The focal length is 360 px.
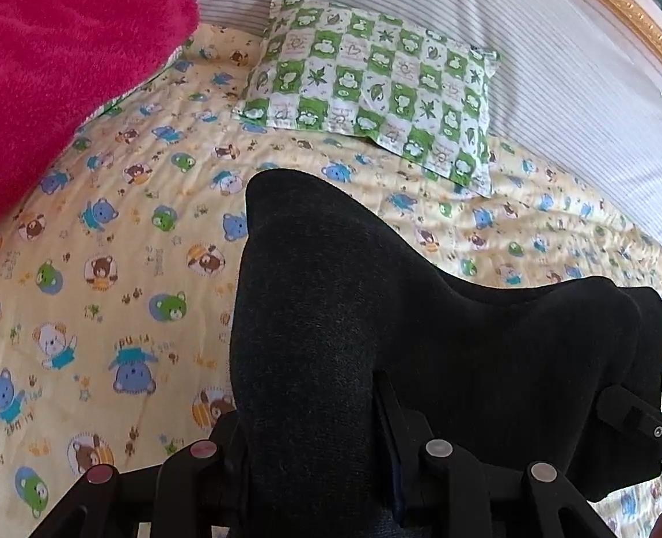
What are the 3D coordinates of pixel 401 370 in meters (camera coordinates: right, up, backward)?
(0.027, -0.038, -0.129)

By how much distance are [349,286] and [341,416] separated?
4.2 cm

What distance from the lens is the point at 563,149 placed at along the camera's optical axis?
53.5 centimetres

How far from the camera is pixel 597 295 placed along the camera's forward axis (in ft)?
0.533

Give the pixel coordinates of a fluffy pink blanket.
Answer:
(11, 76)

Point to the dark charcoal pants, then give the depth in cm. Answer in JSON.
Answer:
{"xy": [385, 306], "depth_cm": 12.5}

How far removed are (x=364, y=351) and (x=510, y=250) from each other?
37.5 cm

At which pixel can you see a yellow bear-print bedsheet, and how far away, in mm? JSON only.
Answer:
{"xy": [69, 306], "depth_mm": 197}

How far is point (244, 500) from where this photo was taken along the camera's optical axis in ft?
0.216

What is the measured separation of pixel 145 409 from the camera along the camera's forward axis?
7.06 inches

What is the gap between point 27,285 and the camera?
0.191 metres

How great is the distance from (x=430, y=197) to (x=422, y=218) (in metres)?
0.056

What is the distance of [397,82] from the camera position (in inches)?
15.82

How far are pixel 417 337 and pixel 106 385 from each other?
0.182 m

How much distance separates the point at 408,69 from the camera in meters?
0.407

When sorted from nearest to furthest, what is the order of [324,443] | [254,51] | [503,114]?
[324,443] → [254,51] → [503,114]

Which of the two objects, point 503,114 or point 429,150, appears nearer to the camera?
point 429,150

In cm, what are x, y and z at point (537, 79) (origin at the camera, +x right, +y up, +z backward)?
(34.9, 32.4, -46.2)

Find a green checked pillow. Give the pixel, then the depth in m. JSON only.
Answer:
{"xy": [374, 82], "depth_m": 0.398}

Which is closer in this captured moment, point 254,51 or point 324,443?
point 324,443

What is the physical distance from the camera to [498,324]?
15.5cm
